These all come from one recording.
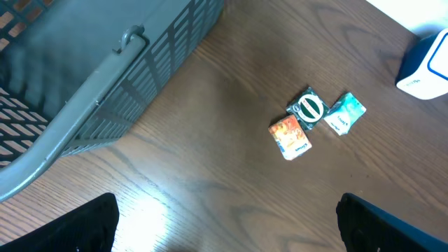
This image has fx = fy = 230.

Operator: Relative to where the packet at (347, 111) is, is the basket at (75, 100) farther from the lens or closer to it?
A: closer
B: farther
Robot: A: closer
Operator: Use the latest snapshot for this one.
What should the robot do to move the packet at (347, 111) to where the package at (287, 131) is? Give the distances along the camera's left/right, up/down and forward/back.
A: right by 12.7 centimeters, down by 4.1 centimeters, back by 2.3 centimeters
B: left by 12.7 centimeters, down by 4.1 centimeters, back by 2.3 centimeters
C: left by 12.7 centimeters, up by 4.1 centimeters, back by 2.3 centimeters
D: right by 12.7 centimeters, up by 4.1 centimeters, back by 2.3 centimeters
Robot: B: left by 12.7 centimeters, down by 4.1 centimeters, back by 2.3 centimeters
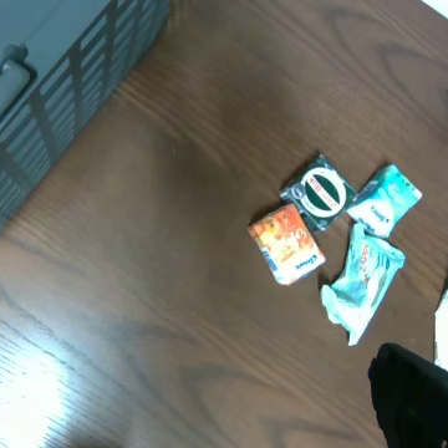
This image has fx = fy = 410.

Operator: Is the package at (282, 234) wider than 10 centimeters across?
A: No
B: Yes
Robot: A: No
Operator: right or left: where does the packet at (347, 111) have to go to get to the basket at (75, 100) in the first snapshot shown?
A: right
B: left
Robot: B: left
